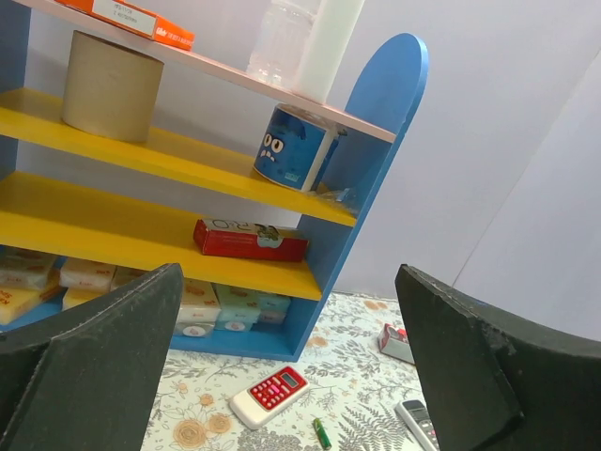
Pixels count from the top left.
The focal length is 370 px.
Give me the side offset to the remote seen at (x=266, y=398), measured from the fingertips. Answer in a sentence.
With respect to the gripper tips, the lateral displacement of the remote seen at (x=266, y=398) is 3.7 cm to the left.
Give the along-axis distance from the fingertip plane to the remote seen at (x=266, y=398). Answer in a sentence.
Along the tool axis, the remote seen at (x=266, y=398) sits beyond the tool tip by 6.4 cm.
